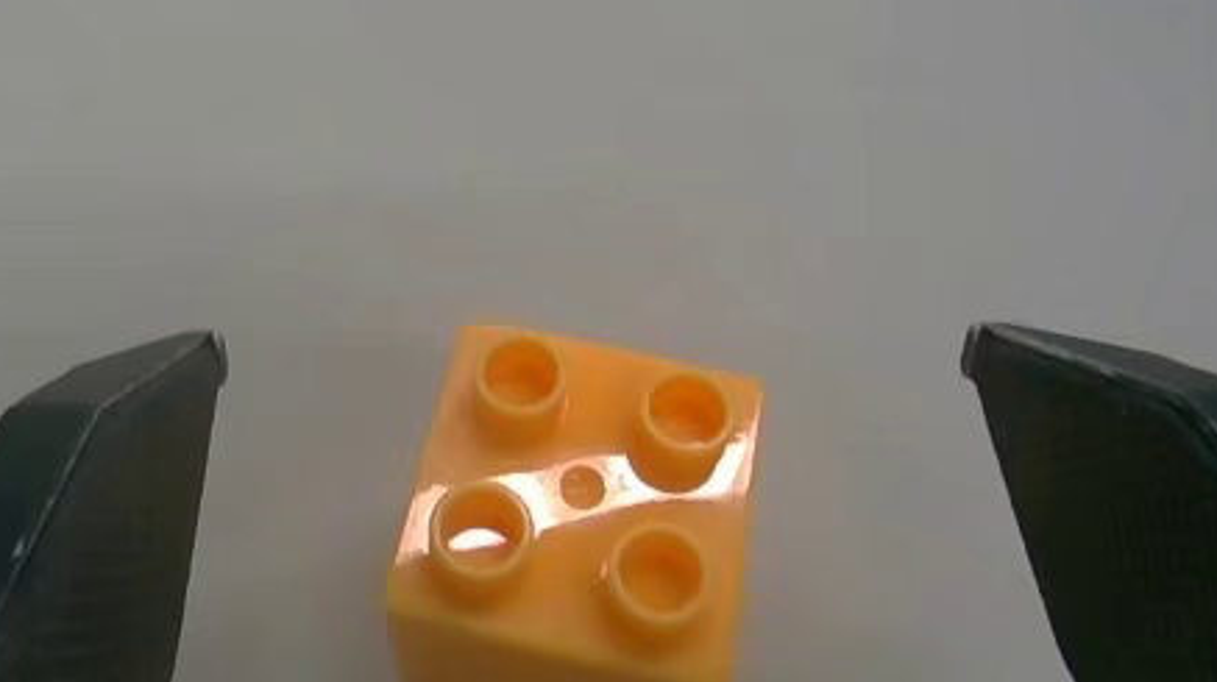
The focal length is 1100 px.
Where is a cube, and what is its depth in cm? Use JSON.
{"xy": [577, 535], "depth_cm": 10.1}
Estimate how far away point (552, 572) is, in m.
0.099
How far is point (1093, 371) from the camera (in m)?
0.082
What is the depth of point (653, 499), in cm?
10.2
